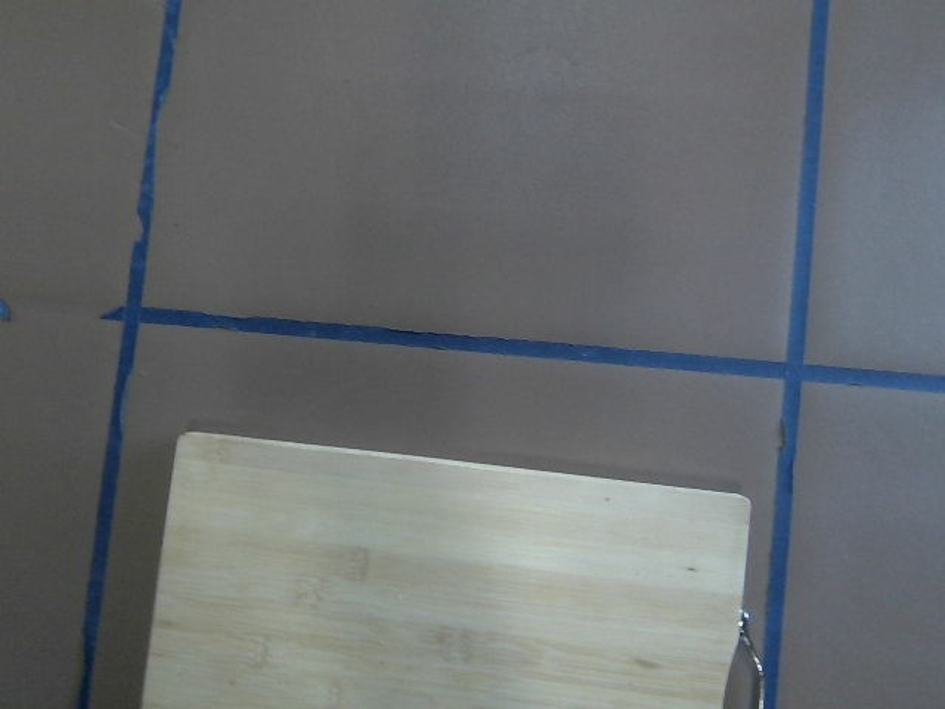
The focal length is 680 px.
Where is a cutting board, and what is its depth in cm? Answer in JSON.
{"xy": [335, 576], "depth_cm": 39.5}
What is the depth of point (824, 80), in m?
0.420
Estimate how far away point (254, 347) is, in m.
0.421
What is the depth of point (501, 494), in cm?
39.7
